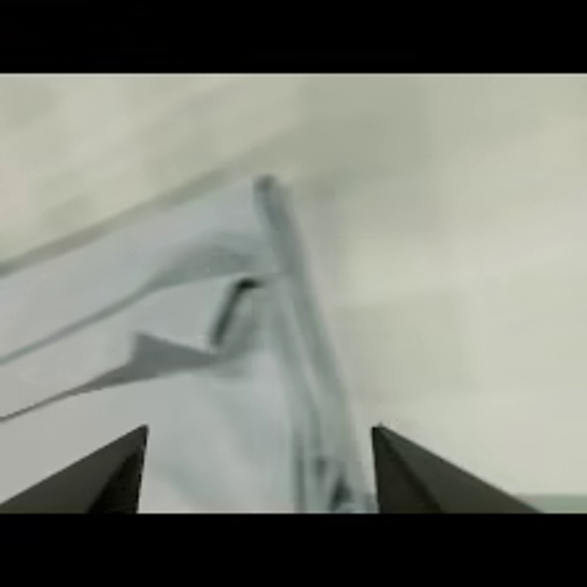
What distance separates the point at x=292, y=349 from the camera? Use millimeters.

Close to 262mm.

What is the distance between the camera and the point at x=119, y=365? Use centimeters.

I'd estimate 33.3cm.

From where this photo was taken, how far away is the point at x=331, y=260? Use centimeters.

It's roughly 23.4cm from the lens.

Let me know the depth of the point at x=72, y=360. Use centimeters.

Looks like 35.4cm.

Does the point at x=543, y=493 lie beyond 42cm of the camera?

No

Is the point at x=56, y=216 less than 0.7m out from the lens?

Yes

